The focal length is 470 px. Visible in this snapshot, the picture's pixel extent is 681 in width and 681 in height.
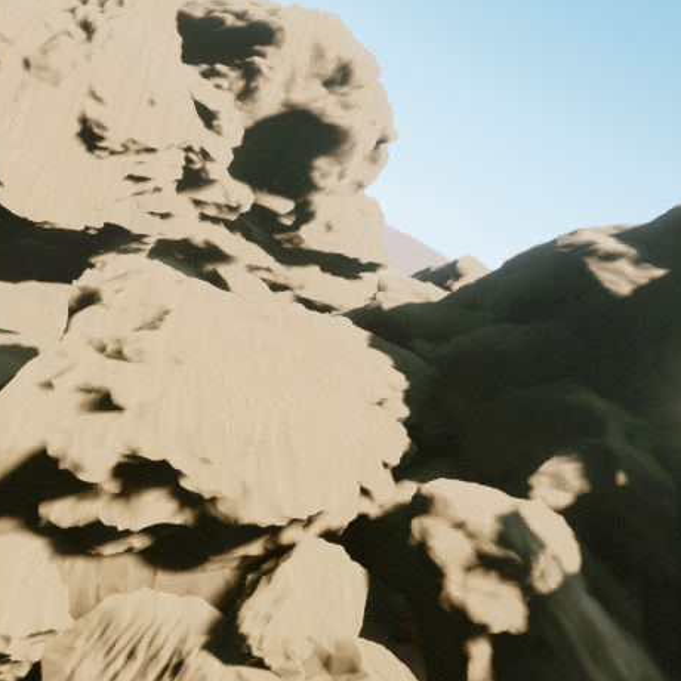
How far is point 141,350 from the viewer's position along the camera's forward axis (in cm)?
3217

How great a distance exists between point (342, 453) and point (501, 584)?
1095 centimetres

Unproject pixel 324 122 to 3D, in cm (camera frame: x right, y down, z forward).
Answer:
(-213, -3455, 7447)

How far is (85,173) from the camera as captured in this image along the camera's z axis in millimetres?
54312

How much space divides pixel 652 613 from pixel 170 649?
25.2 meters

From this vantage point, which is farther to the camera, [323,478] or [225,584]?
[323,478]

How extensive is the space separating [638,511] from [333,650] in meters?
19.2

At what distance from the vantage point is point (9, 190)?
46470 mm

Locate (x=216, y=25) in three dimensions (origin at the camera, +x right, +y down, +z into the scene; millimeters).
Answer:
(-16919, -44027, 67071)

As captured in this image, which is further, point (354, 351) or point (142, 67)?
point (142, 67)

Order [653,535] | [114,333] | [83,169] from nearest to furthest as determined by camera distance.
[653,535] < [114,333] < [83,169]

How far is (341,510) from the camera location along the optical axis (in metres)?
29.4

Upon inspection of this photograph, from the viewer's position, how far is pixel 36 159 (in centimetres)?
4978

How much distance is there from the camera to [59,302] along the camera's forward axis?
63990 mm

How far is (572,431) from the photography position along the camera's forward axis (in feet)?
111

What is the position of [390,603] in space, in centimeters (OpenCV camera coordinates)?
(416, 2095, 3824)

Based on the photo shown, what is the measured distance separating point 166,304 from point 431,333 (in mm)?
26802

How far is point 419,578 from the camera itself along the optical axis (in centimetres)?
2760

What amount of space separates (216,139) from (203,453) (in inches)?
2182

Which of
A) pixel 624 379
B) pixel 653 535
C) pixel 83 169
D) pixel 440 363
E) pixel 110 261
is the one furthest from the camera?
pixel 83 169

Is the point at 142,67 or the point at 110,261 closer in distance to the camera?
the point at 110,261

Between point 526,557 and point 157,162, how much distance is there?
58.6 metres

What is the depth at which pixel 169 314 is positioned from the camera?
36320mm
